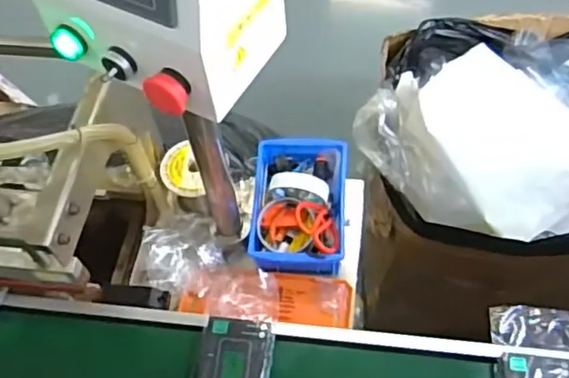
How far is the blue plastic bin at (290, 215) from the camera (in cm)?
90.9
